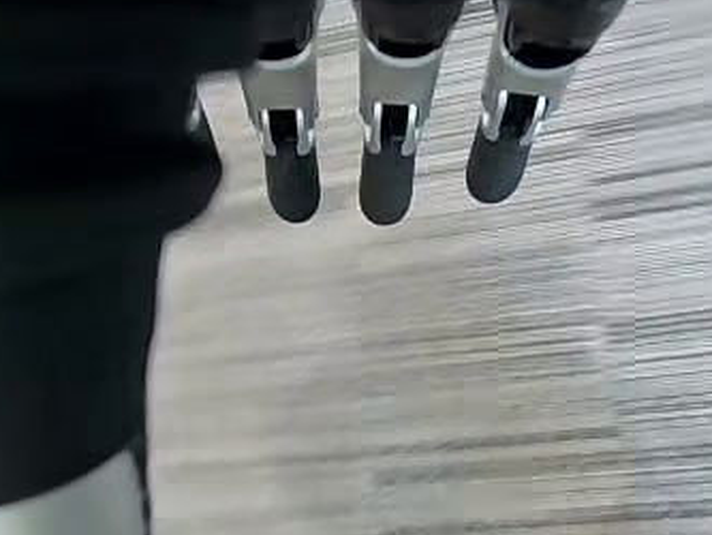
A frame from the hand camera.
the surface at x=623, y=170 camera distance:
0.596 m
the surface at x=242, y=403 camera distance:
0.602 m
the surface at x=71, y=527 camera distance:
0.066 m
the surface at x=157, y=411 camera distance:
0.619 m
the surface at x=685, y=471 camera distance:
0.498 m
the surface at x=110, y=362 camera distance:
0.066 m
